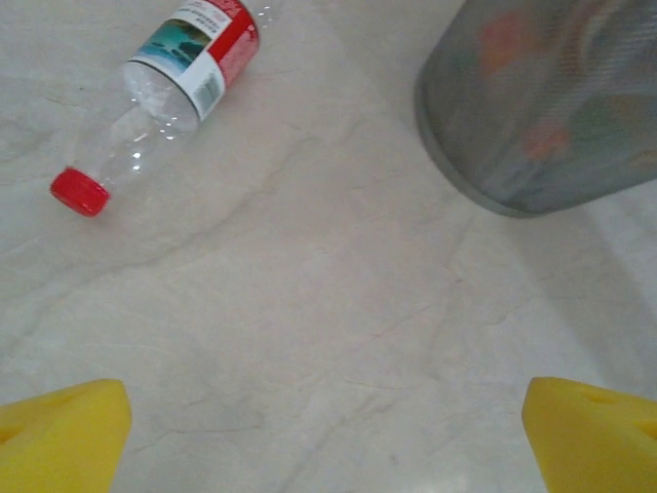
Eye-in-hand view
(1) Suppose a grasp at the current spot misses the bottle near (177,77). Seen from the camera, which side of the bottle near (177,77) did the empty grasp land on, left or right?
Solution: right
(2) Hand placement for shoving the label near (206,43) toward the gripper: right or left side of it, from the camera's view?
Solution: left
